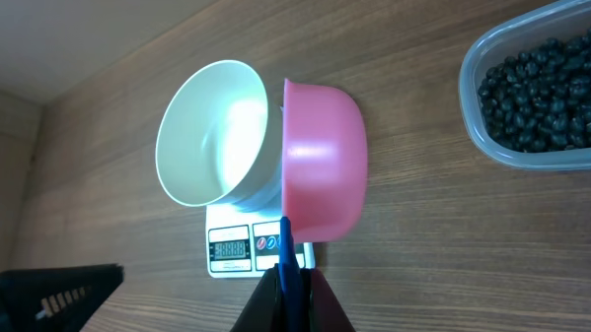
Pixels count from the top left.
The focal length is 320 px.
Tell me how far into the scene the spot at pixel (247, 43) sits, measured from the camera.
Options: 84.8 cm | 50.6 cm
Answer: 50.6 cm
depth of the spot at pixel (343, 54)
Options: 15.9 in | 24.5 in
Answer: 15.9 in
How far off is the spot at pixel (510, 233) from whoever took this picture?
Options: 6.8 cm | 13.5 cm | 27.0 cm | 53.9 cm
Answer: 27.0 cm
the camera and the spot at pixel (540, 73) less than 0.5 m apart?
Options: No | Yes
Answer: Yes
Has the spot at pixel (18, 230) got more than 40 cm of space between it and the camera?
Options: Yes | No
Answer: Yes
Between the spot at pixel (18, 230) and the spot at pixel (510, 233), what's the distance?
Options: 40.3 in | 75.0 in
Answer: 40.3 in
